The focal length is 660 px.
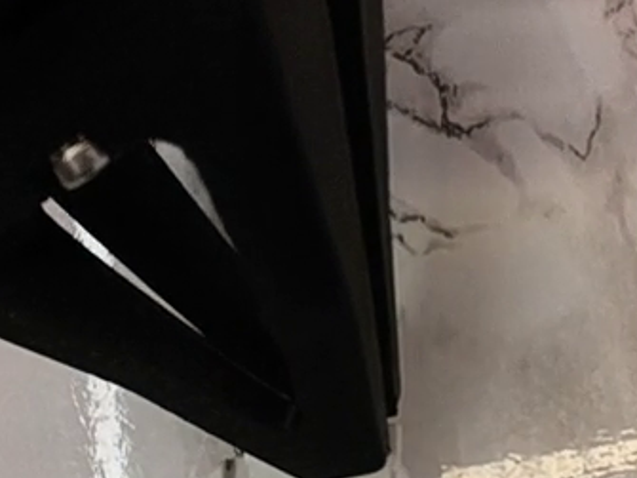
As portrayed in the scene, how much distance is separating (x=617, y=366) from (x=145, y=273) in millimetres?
92

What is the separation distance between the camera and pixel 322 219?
2.50 inches

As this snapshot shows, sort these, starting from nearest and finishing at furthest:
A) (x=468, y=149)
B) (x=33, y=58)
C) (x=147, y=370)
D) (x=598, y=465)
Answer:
(x=33, y=58), (x=147, y=370), (x=598, y=465), (x=468, y=149)

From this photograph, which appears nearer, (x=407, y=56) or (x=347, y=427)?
(x=347, y=427)

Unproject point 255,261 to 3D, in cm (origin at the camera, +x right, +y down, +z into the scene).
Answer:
(-0.6, 0.2, 6.8)

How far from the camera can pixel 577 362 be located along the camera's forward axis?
0.403 feet

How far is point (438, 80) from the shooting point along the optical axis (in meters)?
0.145

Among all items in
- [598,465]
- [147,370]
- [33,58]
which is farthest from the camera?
[598,465]

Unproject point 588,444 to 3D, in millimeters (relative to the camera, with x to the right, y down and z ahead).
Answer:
(53, 40, 118)

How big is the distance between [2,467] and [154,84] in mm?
115

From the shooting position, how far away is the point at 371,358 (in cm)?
8.1

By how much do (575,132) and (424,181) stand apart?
3.6 cm

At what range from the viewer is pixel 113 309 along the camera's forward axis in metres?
0.085

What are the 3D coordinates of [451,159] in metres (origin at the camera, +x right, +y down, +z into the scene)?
(0.028, -0.017, 0.139)

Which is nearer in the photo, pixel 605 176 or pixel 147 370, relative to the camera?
pixel 147 370

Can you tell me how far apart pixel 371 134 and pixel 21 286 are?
0.049 m

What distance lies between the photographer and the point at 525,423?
0.120m

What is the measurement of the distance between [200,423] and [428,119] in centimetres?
8.4

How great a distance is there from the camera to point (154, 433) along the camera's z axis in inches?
5.05

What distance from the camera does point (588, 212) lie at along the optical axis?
132mm

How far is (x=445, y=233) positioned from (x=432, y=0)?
0.060m

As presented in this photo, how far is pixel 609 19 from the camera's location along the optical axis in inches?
5.75

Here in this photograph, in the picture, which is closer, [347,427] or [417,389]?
[347,427]
